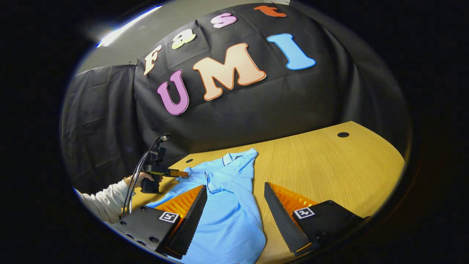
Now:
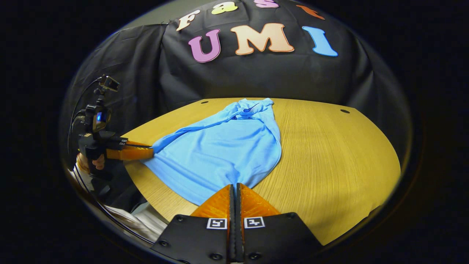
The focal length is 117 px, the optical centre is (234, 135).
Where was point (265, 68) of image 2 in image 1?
[241, 110]
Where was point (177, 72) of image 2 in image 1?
[156, 127]
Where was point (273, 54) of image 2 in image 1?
[244, 88]
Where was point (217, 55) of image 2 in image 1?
[187, 104]
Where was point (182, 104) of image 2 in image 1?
[171, 160]
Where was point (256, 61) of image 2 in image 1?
[229, 103]
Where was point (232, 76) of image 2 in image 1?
[209, 126]
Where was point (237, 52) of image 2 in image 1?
[206, 97]
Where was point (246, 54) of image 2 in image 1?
[215, 98]
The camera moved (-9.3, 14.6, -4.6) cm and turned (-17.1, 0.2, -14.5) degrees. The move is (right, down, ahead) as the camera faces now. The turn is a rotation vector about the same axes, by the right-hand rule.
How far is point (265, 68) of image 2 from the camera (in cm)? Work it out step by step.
Same point in image 1: (241, 110)
Lens distortion: too large to triangulate
Estimated depth: about 57.9 cm
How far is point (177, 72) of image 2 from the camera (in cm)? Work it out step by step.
Same point in image 1: (156, 127)
Lens distortion: too large to triangulate
Estimated depth: about 77.7 cm
